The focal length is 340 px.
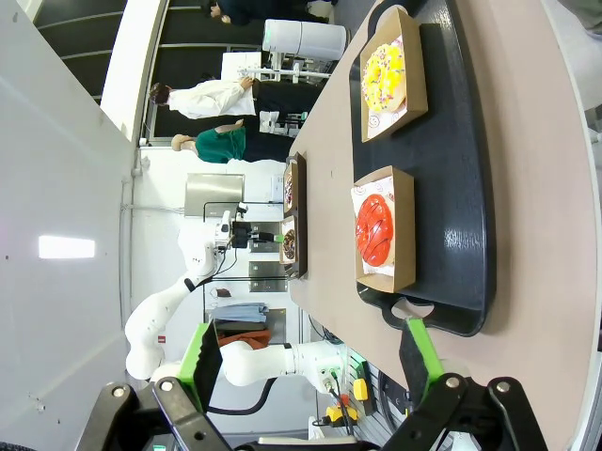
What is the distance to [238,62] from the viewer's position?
3.267m

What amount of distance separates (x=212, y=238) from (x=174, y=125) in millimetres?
3773

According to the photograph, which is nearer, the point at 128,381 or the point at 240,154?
the point at 240,154

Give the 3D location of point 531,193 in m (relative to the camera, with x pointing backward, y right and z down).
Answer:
(-0.214, 0.168, -0.030)

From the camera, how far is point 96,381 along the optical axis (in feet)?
8.703

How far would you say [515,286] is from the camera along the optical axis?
0.230m

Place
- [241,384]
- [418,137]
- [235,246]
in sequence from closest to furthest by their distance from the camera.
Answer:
[418,137] < [241,384] < [235,246]

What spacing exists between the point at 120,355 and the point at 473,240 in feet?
13.426

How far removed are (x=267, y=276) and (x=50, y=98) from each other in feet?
10.550

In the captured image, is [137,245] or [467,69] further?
[137,245]

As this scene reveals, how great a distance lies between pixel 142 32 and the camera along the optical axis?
11.621 ft

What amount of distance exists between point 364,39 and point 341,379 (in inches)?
37.42

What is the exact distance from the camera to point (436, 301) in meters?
0.333

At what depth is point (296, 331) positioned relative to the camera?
432.7 cm

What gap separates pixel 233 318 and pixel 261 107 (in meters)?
2.697

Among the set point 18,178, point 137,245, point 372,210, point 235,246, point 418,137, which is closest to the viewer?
point 418,137

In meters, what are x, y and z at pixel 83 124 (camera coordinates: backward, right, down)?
(-2.527, -2.011, -0.985)

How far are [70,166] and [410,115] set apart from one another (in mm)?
2953

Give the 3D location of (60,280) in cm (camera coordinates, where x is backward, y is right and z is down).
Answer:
(-224.2, -197.3, 38.1)

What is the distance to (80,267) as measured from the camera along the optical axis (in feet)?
8.548

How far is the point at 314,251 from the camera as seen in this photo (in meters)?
0.877

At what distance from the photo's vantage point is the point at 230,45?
3.954 m
